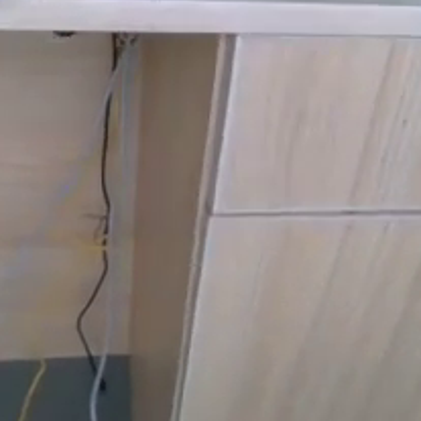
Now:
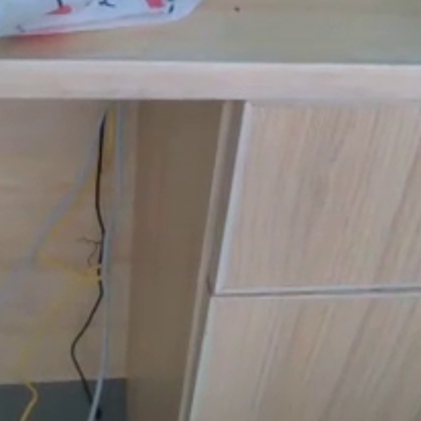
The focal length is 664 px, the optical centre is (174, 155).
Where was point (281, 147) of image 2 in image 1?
[267, 78]
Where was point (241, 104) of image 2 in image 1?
[233, 38]
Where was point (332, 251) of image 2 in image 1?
[313, 176]
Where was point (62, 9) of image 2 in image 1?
out of view
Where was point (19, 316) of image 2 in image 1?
[27, 290]
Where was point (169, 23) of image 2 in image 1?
out of view
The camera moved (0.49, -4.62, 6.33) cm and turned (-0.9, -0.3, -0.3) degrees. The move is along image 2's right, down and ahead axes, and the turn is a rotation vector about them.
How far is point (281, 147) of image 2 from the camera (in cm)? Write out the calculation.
In image 1: (267, 78)
Lens distortion: small
Corrected for the turn = (267, 78) rotated by (0.9, 0.3, 0.3) degrees = (271, 68)
Parallax in y = 68 - 147 = -79 px
Pixels from centre = 68 - 155 = -87 px
Depth = (focal length × move down - pixels from centre × move ahead) / parallax = (664 × (-4.62) - (-87) × 6.33) / (-79) = (-3067.68 - (-550.71)) / (-79) = -2516.97 / (-79) = 31.9 cm
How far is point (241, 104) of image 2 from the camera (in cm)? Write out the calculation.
In image 1: (233, 38)
Lens distortion: small
Corrected for the turn = (233, 38) rotated by (0.9, 0.3, 0.3) degrees = (237, 27)
Parallax in y = 27 - 104 = -77 px
Pixels from centre = 27 - 155 = -128 px
Depth = (focal length × move down - pixels from centre × move ahead) / parallax = (664 × (-4.62) - (-128) × 6.33) / (-77) = (-3067.68 - (-810.24)) / (-77) = -2257.44 / (-77) = 29.3 cm
